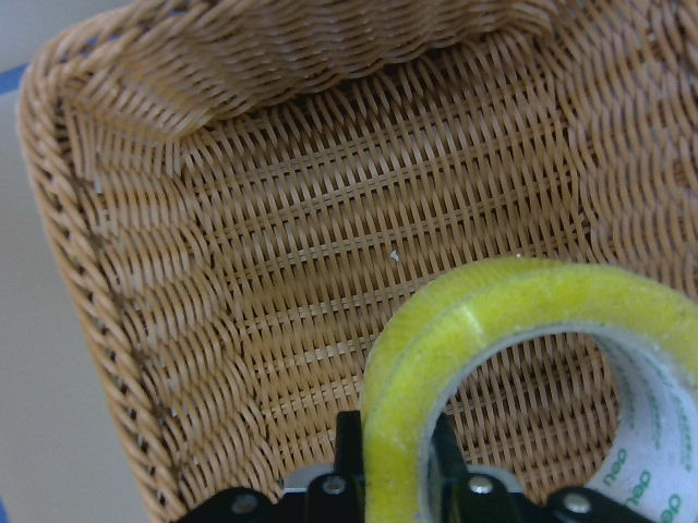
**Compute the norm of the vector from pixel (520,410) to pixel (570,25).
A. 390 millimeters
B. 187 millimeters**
B

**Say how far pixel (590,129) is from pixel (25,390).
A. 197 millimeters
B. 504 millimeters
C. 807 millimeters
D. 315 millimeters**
D

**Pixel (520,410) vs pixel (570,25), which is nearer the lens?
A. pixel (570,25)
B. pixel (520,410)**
A

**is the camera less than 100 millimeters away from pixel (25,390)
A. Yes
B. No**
B

